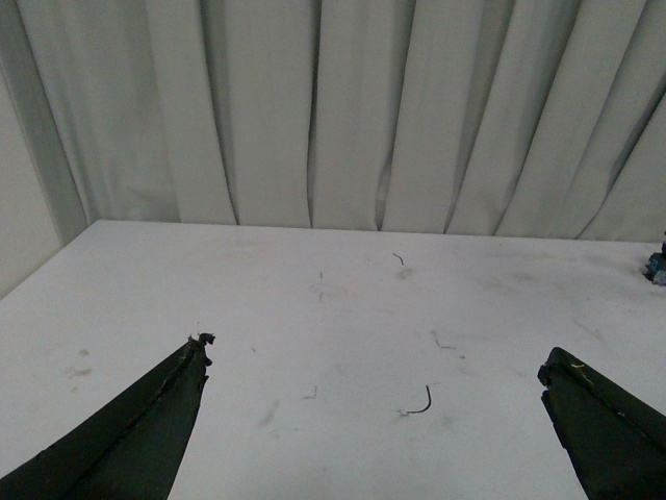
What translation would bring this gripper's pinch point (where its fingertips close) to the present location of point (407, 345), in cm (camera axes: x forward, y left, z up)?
(38.0, -7.6, -8.3)

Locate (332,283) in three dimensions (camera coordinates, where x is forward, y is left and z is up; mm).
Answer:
(579, 2, -39)

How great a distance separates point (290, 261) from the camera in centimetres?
62.1

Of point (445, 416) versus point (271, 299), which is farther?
point (271, 299)

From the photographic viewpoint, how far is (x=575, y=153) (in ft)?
1.954

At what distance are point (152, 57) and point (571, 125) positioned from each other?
22.87 inches

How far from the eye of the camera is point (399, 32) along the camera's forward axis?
0.524m

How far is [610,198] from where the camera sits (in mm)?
655

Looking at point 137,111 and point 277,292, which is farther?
point 137,111

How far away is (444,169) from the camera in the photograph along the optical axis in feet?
2.061

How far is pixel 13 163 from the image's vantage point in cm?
53.1

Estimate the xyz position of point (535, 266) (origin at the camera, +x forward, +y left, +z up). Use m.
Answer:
(0.641, -0.313, -0.016)

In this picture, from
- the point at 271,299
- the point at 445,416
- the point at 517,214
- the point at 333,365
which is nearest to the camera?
the point at 445,416

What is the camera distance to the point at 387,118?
586 mm

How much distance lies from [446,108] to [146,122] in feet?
1.424

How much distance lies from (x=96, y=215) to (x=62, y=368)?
1.153 feet

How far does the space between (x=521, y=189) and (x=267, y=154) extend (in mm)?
396

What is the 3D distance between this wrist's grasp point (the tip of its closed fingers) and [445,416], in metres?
0.339

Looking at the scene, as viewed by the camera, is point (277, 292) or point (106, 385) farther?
point (277, 292)

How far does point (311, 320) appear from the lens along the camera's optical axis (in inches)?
20.21

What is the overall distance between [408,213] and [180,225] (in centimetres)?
38.5

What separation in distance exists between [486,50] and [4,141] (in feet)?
2.050

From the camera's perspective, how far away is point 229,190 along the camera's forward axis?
671mm

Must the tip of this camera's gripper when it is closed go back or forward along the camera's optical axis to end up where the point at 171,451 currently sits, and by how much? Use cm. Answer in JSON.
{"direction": "back", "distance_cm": 1.7}

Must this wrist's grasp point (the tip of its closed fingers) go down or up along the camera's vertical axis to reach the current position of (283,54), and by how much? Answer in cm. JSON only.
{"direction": "up", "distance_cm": 28.3}

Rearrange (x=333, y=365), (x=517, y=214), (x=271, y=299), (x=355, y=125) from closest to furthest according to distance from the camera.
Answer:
1. (x=333, y=365)
2. (x=271, y=299)
3. (x=355, y=125)
4. (x=517, y=214)

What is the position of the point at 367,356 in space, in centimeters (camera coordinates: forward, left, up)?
(46.2, -3.8, -11.2)
